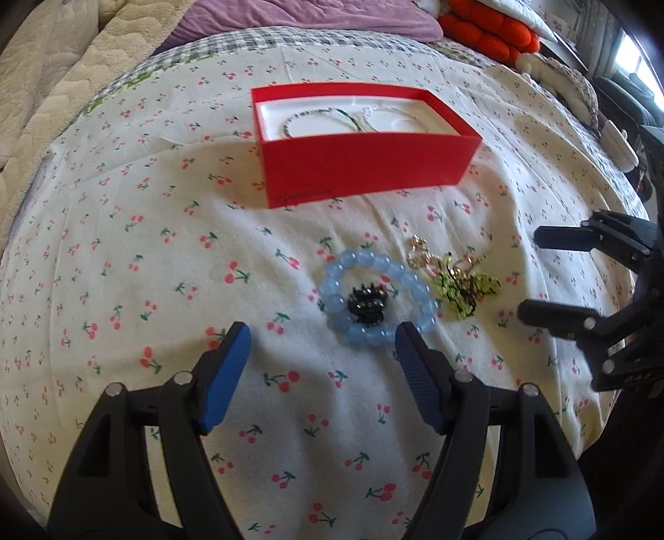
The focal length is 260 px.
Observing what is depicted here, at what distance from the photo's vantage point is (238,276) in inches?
5.79

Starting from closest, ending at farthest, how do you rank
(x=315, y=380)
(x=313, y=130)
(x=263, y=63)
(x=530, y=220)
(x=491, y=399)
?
(x=491, y=399) → (x=315, y=380) → (x=313, y=130) → (x=530, y=220) → (x=263, y=63)

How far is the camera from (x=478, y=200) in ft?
0.645

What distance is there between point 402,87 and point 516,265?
0.193m

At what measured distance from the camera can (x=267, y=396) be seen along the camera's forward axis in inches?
4.59

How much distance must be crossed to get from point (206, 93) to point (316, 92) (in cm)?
17.6

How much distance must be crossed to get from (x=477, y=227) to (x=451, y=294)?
71mm

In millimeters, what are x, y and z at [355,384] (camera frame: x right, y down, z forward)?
(19, 65, 126)

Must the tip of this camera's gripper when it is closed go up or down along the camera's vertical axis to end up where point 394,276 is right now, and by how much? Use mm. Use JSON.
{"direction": "up", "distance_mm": 26}

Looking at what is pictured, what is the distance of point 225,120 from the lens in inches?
8.74

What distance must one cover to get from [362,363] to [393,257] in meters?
0.072

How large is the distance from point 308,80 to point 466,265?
1.016 feet

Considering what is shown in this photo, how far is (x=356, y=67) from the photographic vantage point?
1.008 feet

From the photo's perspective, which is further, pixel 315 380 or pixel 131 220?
pixel 131 220

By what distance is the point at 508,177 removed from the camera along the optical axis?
0.654 feet

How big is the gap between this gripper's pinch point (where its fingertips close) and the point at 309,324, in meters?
0.011

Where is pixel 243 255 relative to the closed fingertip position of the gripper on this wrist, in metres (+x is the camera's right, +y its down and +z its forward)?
(-0.047, -0.039, 0.022)

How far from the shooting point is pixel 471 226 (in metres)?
0.183

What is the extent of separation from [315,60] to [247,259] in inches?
12.85

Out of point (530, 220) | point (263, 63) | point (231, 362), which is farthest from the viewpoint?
point (263, 63)

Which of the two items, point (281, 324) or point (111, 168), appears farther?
point (111, 168)

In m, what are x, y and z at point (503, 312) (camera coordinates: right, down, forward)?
(0.134, 0.037, 0.150)

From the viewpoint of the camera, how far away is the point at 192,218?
0.524 ft

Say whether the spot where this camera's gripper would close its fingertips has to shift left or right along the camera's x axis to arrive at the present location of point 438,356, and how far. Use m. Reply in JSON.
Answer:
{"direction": "right", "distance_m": 0.044}

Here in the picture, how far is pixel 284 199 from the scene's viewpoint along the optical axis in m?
0.174

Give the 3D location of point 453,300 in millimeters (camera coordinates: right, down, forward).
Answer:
(89, 26, 154)
